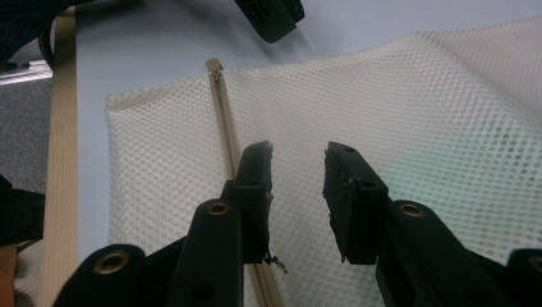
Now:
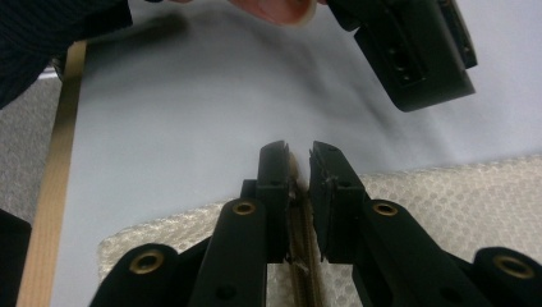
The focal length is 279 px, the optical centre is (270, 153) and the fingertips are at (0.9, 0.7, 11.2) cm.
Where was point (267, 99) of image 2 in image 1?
[201, 44]
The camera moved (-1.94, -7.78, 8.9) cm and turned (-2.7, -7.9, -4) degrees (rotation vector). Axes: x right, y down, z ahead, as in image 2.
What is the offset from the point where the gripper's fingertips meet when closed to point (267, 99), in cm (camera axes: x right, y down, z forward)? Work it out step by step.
Match in image 1: (201, 44)
Lens distortion: small
With the camera's turn undone = (201, 44) rotated by (2.7, 7.9, 4) degrees = (248, 28)
Disparity in y = 28 - 99 = -71 px
Pixels from centre = 28 - 153 = -125 px
Depth = (focal length * move down - pixels from centre * move ahead) / disparity = (279 * (-7.78) - (-125) * 8.9) / (-71) = (-2170.62 - (-1112.5)) / (-71) = -1058.12 / (-71) = 14.9 cm
Right of the camera = (x - centre x) * depth / focal length = (267 - 270) * 14.9 / 279 = -0.2 cm
Down from the camera = (y - centre y) * depth / focal length = (99 - 153) * 14.9 / 279 = -2.9 cm
From the fingertips = (right, down, depth) - fingertips = (-0.2, -2.9, 14.9) - (0.9, 0.7, 11.2) = (-1.1, -3.6, 3.7) cm
Between the fingers? no
